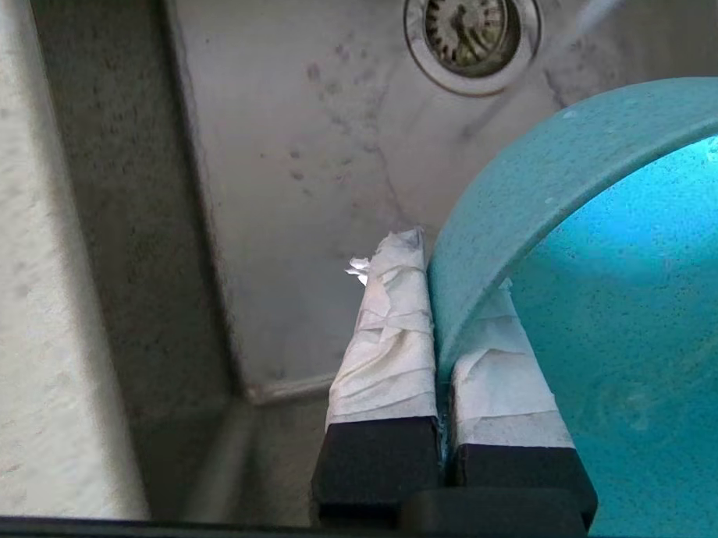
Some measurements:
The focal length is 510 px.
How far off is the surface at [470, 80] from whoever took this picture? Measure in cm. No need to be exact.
42 centimeters
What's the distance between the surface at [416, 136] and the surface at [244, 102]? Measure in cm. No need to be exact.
14 centimeters
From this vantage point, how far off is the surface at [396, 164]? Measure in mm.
414 millimeters
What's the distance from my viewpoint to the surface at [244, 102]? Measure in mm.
394 millimeters
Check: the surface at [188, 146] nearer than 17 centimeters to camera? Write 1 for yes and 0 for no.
0
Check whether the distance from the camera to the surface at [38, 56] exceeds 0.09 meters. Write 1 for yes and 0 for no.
1
